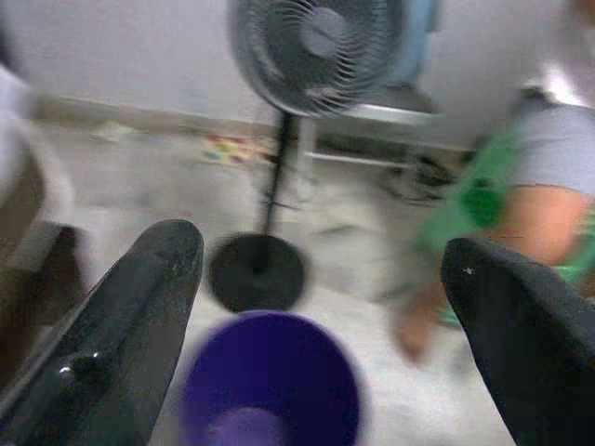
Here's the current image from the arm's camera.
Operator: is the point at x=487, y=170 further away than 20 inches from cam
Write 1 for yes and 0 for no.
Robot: 1
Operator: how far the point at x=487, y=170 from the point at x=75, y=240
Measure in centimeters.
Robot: 97.5
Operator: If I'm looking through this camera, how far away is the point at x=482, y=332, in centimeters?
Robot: 8.4
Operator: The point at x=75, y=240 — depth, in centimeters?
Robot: 48.7
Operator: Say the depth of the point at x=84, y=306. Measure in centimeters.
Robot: 6.3
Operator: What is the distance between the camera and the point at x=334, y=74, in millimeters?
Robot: 578
